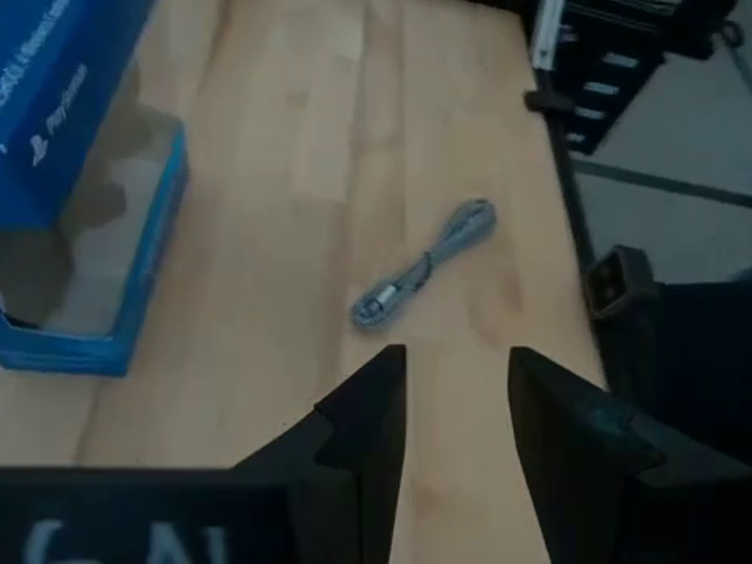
### Starting from the current fingertip position, how should the arm move in the gripper frame to reach the blue controller box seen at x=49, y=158? No need to be exact. Use a full sentence.
Reaching the blue controller box means the fingers travel 14 cm to the left, 4 cm up and 8 cm forward.

